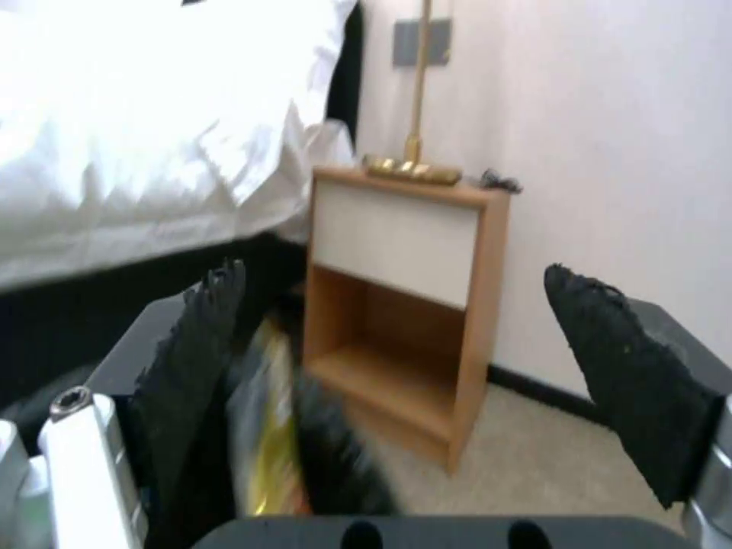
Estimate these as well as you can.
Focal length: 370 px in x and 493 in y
quick check: the spot at pixel [211, 103] or the spot at pixel [718, 415] closer to cam? Answer in a sentence.
Between the spot at pixel [211, 103] and the spot at pixel [718, 415], the lens is nearest to the spot at pixel [718, 415].
quick check: the spot at pixel [457, 284] or the spot at pixel [61, 290] closer to cam? Answer in a sentence.
Between the spot at pixel [457, 284] and the spot at pixel [61, 290], the lens is nearest to the spot at pixel [61, 290].
quick check: the spot at pixel [696, 110] or the spot at pixel [14, 346] closer to cam? Answer in a sentence.
Between the spot at pixel [696, 110] and the spot at pixel [14, 346], the lens is nearest to the spot at pixel [14, 346].
Please report the distance between the lens and the spot at pixel [340, 169]. Use centimeters. Answer in a sentence.
The camera sees the spot at pixel [340, 169] at a depth of 86.7 centimetres.
